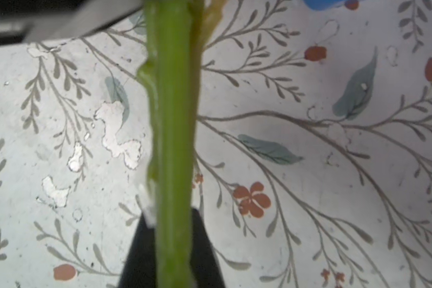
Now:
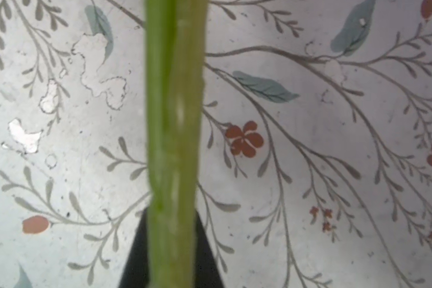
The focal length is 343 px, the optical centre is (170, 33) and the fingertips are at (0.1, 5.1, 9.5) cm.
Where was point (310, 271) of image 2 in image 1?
out of view
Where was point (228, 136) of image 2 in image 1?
[236, 196]
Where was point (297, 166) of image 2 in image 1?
[306, 227]
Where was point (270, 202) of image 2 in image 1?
[280, 262]
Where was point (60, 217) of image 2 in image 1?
[85, 266]
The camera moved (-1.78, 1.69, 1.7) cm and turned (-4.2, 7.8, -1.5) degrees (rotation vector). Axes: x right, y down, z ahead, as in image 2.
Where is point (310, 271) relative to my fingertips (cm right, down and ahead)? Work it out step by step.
Same point in image 1: out of view, so can't triangulate
Depth by eye ≈ 14.9 cm
Right of the camera ≈ 6.1 cm
Down from the camera ≈ 9.7 cm
From the fingertips = (right, down, depth) - fingertips = (6.1, 9.7, 14.9) - (0.1, 5.1, 9.5) = (6.0, 4.6, 5.4) cm
Between the fingers? no
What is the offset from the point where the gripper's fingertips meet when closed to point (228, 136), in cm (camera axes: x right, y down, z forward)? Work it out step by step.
Same point in image 1: (236, 196)
Lens distortion: small
Without the rotation = (236, 196) rotated by (4.2, -7.8, 1.5) degrees = (183, 165)
Disparity in x = 183 - 228 = -45 px
Pixels from centre = 183 - 170 = 13 px
Depth = (focal length * move right - pixels from centre * move ahead) / disparity = (343 * (-1.78) - 13 * 1.7) / (-45) = (-610.54 - 22.1) / (-45) = -632.64 / (-45) = 14.1 cm
Right of the camera ≈ 2.4 cm
Down from the camera ≈ 3.9 cm
From the fingertips = (right, down, depth) - fingertips = (2.4, 3.9, 14.1) - (0.1, 5.1, 9.5) = (2.3, -1.2, 4.6) cm
Between the fingers? no
